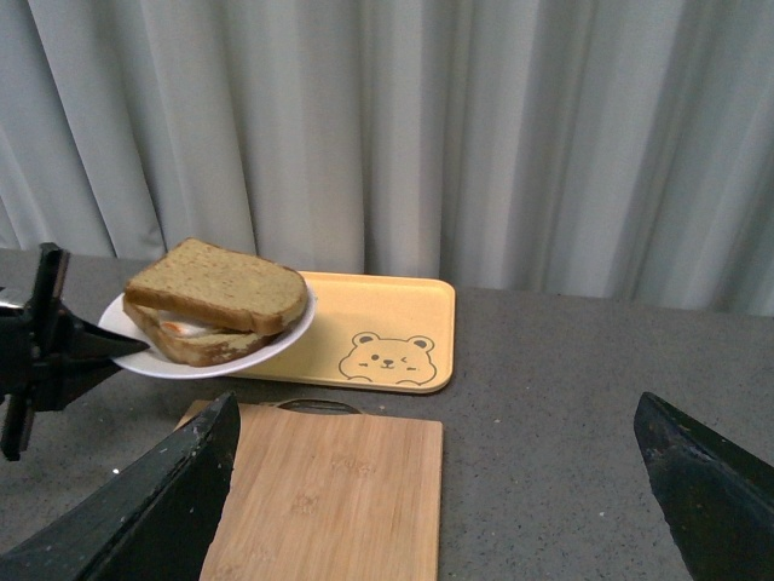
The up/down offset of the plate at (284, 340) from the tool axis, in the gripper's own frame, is 187 mm down.
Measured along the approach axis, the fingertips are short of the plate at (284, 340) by 286 mm.
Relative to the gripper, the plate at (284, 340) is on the left.
